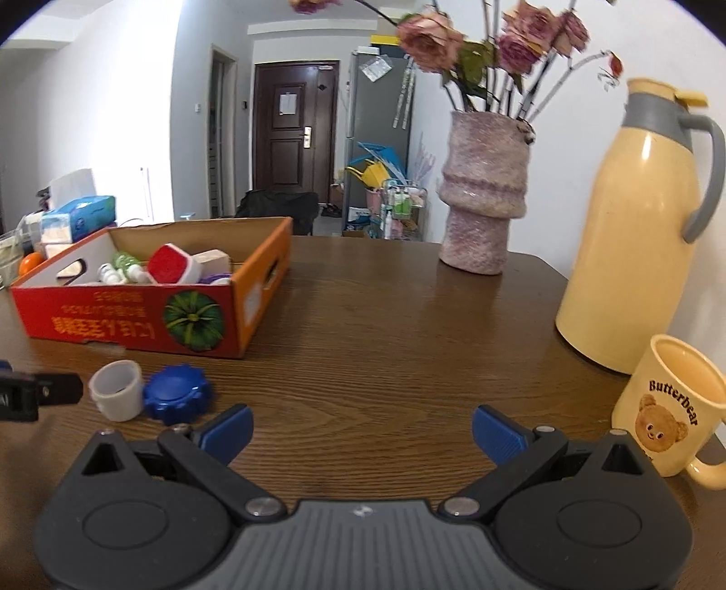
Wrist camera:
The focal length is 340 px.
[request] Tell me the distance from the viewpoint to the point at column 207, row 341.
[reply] 26.3 centimeters.
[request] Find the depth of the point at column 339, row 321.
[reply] 34.2 centimeters.
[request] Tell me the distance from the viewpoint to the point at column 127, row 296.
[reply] 23.7 centimeters.
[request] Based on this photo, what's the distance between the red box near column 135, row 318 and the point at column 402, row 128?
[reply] 294.1 centimeters.
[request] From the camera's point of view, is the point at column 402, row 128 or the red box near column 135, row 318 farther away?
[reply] The point at column 402, row 128.
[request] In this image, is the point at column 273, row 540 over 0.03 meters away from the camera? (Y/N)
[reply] Y.
